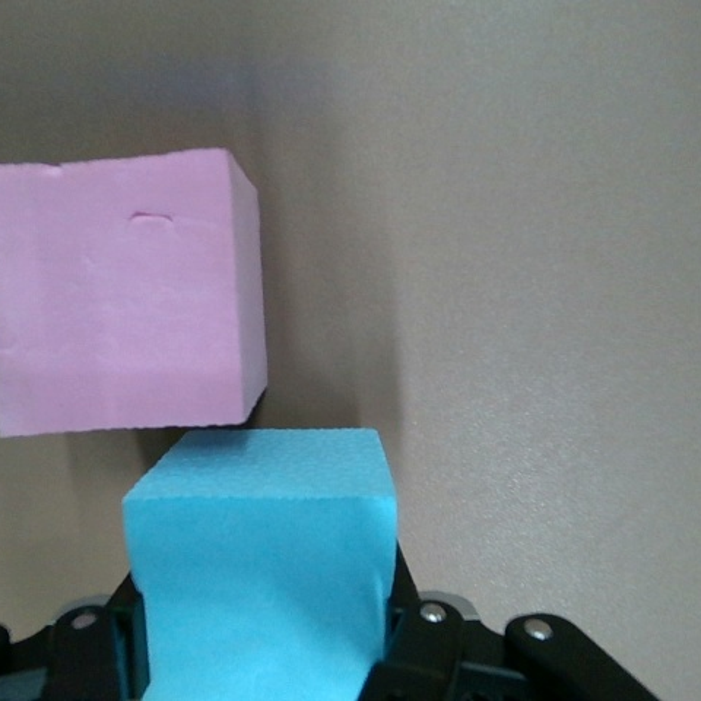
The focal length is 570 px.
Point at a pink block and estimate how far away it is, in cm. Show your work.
Pixel: (113, 307)
Opposite edges: (110, 160), (130, 428)
Size in the image = sqrt((130 - 110)**2 + (428 - 160)**2) = 269 px
Actual size ~ 6.1 cm
Distance from the camera = focal length * actual size / size in the image = 570 * 6.1 / 269 = 12.9 cm
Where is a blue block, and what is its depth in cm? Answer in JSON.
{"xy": [259, 555], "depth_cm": 11.6}
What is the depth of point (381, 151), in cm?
17.8
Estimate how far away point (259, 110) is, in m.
0.179
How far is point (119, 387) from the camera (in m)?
0.130
